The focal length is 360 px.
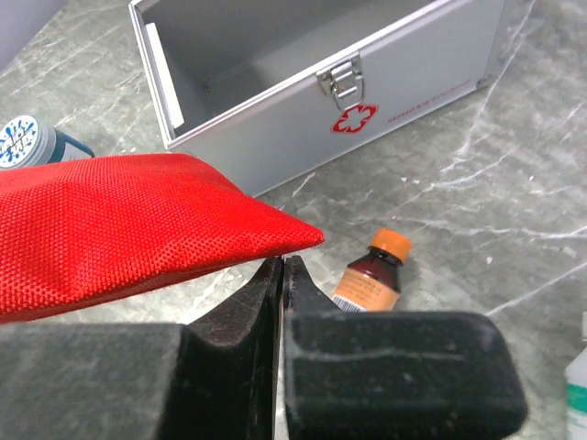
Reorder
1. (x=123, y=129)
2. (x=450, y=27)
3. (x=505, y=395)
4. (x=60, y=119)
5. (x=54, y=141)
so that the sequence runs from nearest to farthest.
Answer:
(x=505, y=395) → (x=450, y=27) → (x=54, y=141) → (x=123, y=129) → (x=60, y=119)

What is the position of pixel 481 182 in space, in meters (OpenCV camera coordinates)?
(0.148, -0.028, 0.293)

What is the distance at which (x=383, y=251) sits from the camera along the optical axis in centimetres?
26.6

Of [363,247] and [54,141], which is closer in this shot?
[363,247]

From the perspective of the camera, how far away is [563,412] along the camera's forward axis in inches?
9.22

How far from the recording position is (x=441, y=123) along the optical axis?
1.041 ft

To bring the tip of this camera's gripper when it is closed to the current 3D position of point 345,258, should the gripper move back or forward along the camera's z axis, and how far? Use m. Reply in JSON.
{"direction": "forward", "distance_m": 0.155}

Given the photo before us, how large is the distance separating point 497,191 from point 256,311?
266 mm

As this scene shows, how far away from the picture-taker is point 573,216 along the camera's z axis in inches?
10.50

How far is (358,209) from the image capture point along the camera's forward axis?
0.315 metres

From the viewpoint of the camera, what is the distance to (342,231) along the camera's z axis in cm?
31.3

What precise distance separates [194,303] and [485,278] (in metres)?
0.247

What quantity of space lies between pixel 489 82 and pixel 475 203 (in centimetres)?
11.5

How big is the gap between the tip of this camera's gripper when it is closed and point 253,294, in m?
0.052

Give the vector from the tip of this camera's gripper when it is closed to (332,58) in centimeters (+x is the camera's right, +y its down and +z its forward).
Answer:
(2.3, -11.5, 7.3)

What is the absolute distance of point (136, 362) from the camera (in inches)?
1.23

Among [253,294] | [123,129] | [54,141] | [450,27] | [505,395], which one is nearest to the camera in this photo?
[505,395]

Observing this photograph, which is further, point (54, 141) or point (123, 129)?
point (123, 129)

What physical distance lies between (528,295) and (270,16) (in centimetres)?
33.5

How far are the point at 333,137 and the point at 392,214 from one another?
8.2 centimetres

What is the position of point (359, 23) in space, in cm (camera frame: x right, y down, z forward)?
(6.2, -20.1, 37.1)

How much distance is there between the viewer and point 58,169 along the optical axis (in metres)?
0.138

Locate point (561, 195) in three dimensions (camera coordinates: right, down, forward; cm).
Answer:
(20.0, -1.7, 27.3)

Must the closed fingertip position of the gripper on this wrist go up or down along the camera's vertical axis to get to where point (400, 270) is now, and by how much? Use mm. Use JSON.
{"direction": "down", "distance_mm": 26}

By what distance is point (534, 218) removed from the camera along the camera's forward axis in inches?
10.78

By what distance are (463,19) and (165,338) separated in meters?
0.270

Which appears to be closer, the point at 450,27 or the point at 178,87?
the point at 450,27
